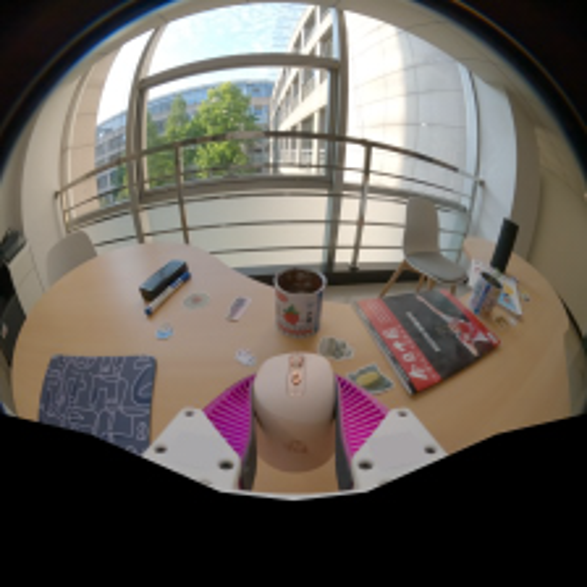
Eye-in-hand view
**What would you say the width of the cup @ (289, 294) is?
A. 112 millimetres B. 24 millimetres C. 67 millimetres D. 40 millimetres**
C

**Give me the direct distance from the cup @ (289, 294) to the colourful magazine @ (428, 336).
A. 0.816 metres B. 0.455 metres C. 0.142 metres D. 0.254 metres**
D

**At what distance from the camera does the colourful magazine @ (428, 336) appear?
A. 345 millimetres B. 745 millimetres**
A

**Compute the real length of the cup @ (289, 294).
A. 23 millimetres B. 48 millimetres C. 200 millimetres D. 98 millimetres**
D

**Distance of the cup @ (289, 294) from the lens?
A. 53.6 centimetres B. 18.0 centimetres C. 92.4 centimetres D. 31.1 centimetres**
D

